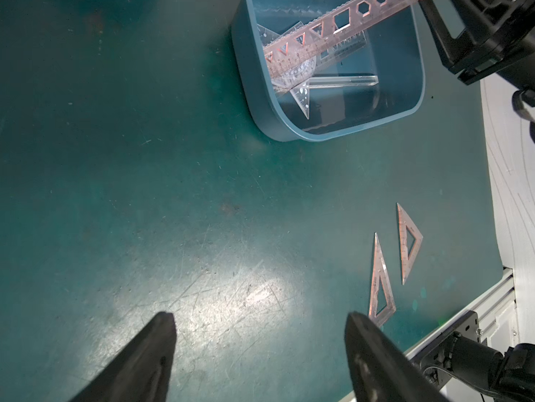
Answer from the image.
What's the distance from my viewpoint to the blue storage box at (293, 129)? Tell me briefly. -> Maybe 21.9 centimetres.
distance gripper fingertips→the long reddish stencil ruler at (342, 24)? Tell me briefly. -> About 26.1 centimetres.
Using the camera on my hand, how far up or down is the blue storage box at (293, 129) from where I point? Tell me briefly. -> 3.5 centimetres up in the tool frame.
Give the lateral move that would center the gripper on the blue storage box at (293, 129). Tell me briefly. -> About 2.8 centimetres to the right.
